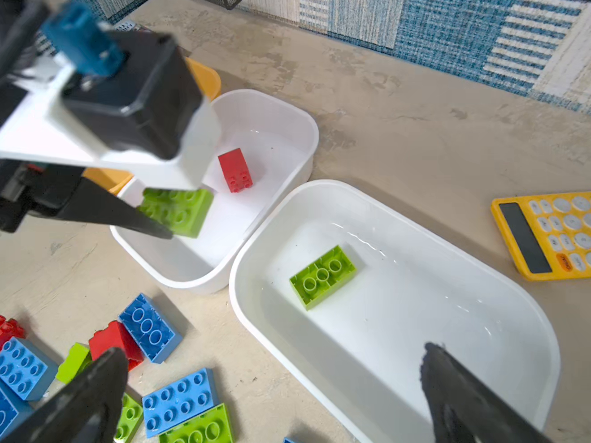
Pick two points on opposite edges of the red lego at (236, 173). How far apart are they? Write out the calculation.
Actual size ≈ 4.9 cm
Endpoints: (228, 152), (242, 189)
Size in the image = √((242 − 228)² + (189 − 152)²) = 40 px
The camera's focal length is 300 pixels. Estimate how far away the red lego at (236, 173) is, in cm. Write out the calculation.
Depth = focal length × actual size ÷ size in the image = 300 × 4.9 ÷ 40 = 36.8 cm
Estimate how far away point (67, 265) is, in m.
0.39
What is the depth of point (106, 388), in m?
0.08
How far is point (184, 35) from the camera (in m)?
0.63
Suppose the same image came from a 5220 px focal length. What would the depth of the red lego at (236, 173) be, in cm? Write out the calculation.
Depth = focal length × actual size ÷ size in the image = 5220 × 4.9 ÷ 40 = 639.5 cm
